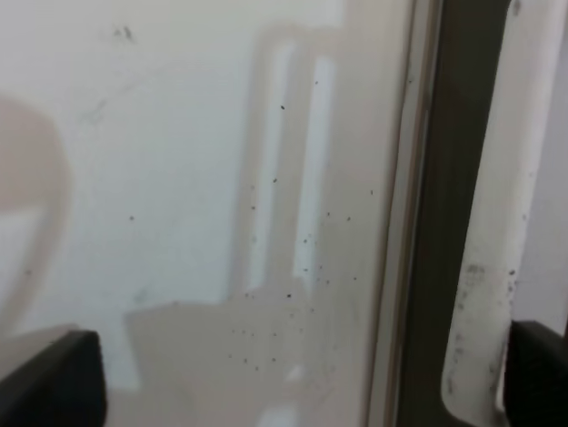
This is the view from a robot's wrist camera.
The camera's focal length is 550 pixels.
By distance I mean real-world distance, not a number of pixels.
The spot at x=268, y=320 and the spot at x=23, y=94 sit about 7.8 centimetres from each other.
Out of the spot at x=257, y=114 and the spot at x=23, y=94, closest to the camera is the spot at x=23, y=94.
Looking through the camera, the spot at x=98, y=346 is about 11.5 centimetres away.
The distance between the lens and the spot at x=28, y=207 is 10.6 centimetres.
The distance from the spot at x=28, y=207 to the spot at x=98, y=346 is 3.2 centimetres.
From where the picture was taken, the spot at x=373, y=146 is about 16.3 centimetres away.
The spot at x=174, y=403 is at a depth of 12.7 centimetres.
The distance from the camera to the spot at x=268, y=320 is 14.3 centimetres.
